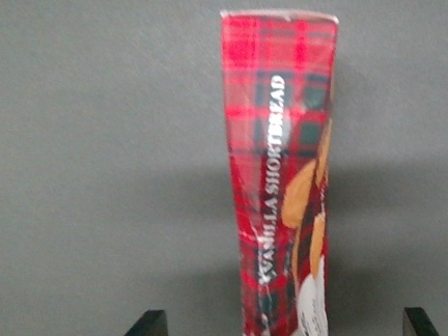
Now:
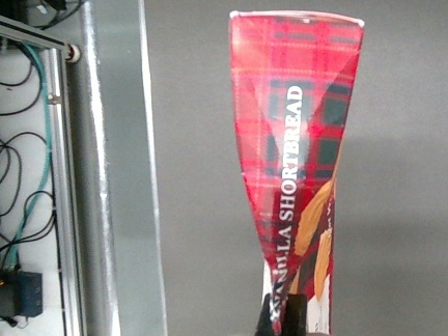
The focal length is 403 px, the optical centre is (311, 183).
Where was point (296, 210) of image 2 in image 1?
moved
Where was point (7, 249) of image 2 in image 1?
out of view
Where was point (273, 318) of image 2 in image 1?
on the gripper
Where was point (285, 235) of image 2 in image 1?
moved
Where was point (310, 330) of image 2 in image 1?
moved
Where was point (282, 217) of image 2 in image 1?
moved
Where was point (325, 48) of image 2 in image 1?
moved
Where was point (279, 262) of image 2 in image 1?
moved
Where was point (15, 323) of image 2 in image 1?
out of view
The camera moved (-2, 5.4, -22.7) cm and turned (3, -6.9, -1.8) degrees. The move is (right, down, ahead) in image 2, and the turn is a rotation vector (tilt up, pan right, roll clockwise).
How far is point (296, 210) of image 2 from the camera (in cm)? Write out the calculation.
Match in image 1: it moved, so can't triangulate
Depth by eye ≈ 12.2 cm
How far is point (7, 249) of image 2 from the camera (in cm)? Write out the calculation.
Match in image 1: out of view, so can't triangulate
Depth by eye ≈ 128.3 cm
